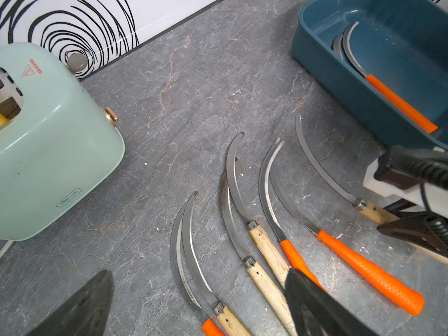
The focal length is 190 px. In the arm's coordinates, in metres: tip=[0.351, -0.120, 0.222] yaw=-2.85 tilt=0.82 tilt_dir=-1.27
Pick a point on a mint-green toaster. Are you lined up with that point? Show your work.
Mint-green toaster: at (3, 191)
Where the gripper would land if lowered vertically: (200, 253)
Gap right in the image ≈ -0.214 m
Gap up in the image ≈ 0.064 m
Image right, in the arm's axes = (cos(yaw), sin(yaw)) = (cos(-2.85), sin(-2.85)) = (-0.958, -0.287)
Image up, in the arm's axes = (-sin(yaw), cos(yaw)) = (0.287, -0.958)
Move = gap right * image right + gap up * image up = -0.214 * (-0.958, -0.287) + 0.064 * (0.287, -0.958) = (0.223, 0.000) m
Goal = tip + move = (0.351, -0.120) + (0.223, 0.000) = (0.574, -0.120) m
Distance to move = sqrt(0.223^2 + 0.000^2) = 0.223 m
Lined up (within 0.02 m)? 0.223 >= 0.02, so no
